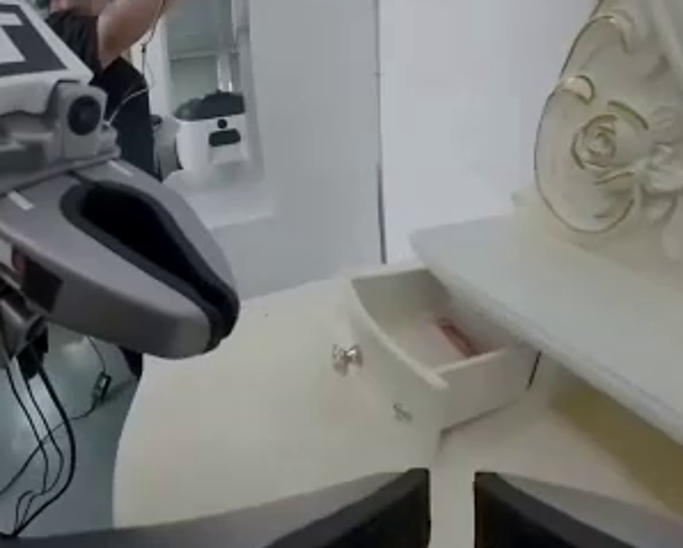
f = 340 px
Out of point (587,161) and point (420,315), which one is the farther away? Format: JSON
=> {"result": "point (420,315)"}
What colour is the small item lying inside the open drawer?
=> Reddish pink
How much larger is the depth of point (303,47) than that of point (652,365)? Give it in centimetres. Format: JSON
=> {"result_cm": 52.2}
Which is at less depth: point (184,143) or point (606,377)? Format: JSON
=> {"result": "point (606,377)"}
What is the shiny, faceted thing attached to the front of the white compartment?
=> It is a drawer knob.
How far back from the lens is the spot at (633,329)? Give it in centimetres. Format: JSON
=> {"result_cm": 15.7}
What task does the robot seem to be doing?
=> Opening or closing a drawer
